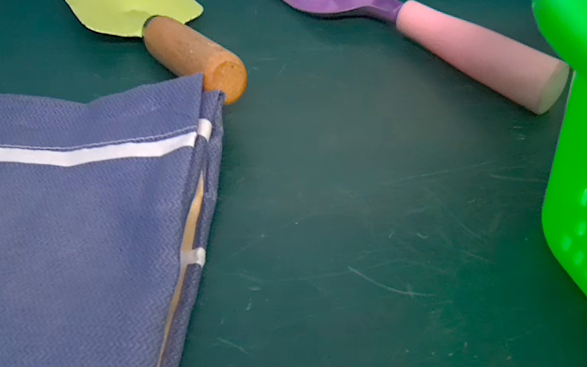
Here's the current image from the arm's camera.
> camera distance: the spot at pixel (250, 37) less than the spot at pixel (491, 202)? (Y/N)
N
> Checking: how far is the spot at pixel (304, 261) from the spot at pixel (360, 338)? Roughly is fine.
38 mm
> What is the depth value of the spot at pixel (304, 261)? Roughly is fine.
205 mm
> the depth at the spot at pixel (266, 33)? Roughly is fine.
312 mm
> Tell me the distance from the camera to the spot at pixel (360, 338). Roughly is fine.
182 mm
